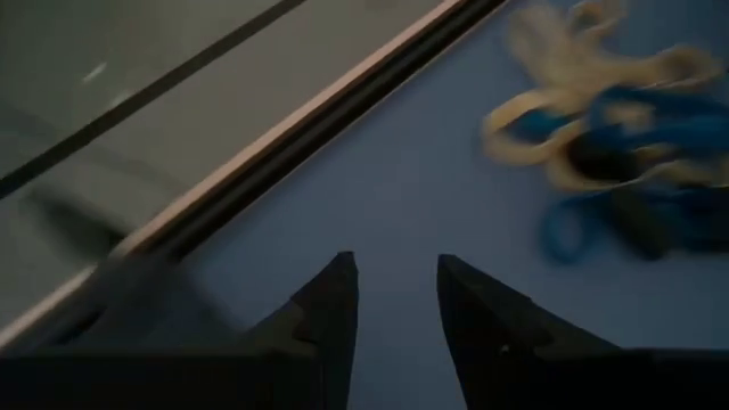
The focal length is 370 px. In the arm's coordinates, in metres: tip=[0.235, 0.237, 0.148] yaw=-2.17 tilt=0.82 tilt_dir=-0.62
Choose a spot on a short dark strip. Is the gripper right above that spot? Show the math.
Short dark strip: pixel (175, 240)
Spot straight below the gripper: (380, 341)
Gap right in the image ≈ -0.140 m
Gap up in the image ≈ 0.063 m
Image right, in the arm's axes = (cos(yaw), sin(yaw)) = (cos(-2.17), sin(-2.17)) = (-0.564, -0.826)
Image up, in the arm's axes = (-sin(yaw), cos(yaw)) = (0.826, -0.564)
Move = gap right × image right + gap up × image up = -0.140 × (-0.564, -0.826) + 0.063 × (0.826, -0.564) = (0.131, 0.080) m
Goal = tip + move = (0.235, 0.237) + (0.131, 0.080) = (0.366, 0.317) m
Distance to move = √(0.131² + 0.080²) = 0.153 m
Lined up (within 0.02 m)? 0.153 ≥ 0.02, so no
